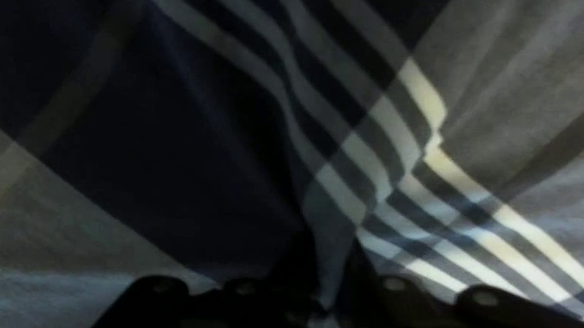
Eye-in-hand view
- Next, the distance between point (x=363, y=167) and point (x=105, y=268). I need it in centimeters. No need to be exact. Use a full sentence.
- The distance of point (x=363, y=167) from point (x=105, y=268) is about 9 cm.
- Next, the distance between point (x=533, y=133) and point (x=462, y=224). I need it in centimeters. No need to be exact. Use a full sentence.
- The distance of point (x=533, y=133) from point (x=462, y=224) is about 3 cm.
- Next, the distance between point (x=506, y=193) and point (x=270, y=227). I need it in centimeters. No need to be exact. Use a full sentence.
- The distance of point (x=506, y=193) from point (x=270, y=227) is about 7 cm.
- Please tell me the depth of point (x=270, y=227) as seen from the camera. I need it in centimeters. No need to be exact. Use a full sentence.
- Point (x=270, y=227) is at a depth of 16 cm.
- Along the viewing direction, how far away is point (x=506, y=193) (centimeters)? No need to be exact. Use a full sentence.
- Relative to the camera, point (x=506, y=193) sits at a depth of 16 cm.
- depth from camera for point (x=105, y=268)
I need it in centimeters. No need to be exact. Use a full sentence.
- The z-distance from the camera to point (x=105, y=268) is 17 cm.
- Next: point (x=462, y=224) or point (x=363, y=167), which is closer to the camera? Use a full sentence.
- The nearer to the camera, of point (x=462, y=224) and point (x=363, y=167), is point (x=363, y=167).
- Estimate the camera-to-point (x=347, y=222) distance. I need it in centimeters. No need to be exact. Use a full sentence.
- Point (x=347, y=222) has a depth from the camera of 14 cm.
